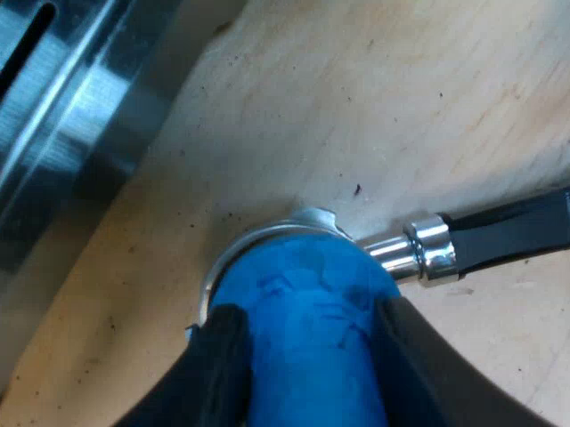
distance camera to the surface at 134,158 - 20.0 centimeters
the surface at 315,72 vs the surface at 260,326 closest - the surface at 260,326
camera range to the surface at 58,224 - 15.9 centimeters
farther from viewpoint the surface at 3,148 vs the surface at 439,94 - the surface at 439,94
